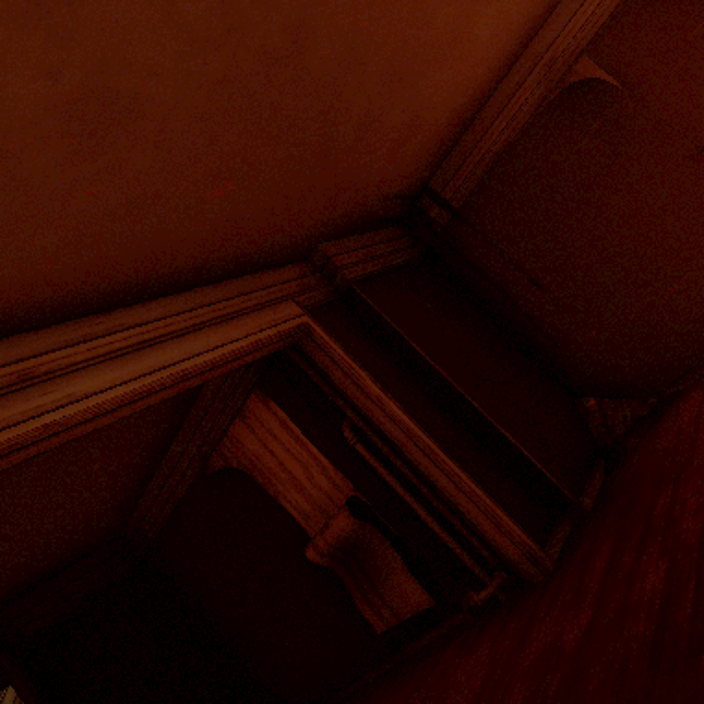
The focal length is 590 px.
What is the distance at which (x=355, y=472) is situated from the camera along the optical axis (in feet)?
20.3

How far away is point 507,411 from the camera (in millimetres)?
6282

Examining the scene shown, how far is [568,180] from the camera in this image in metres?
6.88

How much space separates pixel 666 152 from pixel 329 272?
12.2 ft

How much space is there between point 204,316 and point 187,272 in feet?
1.26

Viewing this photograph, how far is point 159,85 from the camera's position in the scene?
327cm

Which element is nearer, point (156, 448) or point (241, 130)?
point (241, 130)

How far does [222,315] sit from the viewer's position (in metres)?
5.10

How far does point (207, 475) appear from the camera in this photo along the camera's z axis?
7.46 meters

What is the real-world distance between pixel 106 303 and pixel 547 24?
18.0ft

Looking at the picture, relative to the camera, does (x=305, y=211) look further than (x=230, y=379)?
No

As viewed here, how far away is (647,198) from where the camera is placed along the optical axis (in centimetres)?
655

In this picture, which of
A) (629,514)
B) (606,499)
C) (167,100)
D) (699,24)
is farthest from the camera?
(699,24)

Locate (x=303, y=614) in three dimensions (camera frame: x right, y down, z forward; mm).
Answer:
(-610, 3324, 7260)

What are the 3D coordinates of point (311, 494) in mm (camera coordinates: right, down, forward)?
(-467, 1636, 6641)

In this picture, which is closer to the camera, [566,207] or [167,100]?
[167,100]

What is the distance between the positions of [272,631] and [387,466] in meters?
3.42

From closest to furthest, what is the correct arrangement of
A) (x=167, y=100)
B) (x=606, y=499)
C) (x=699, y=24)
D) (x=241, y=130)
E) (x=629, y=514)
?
(x=167, y=100), (x=241, y=130), (x=629, y=514), (x=606, y=499), (x=699, y=24)

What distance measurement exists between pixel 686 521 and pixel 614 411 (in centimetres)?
337

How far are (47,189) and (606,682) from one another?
3901 millimetres

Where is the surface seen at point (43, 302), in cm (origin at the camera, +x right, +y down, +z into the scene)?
(-200, -31, 381)

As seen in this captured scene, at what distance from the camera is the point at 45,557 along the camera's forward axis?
721 centimetres

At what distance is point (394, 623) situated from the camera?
616 centimetres
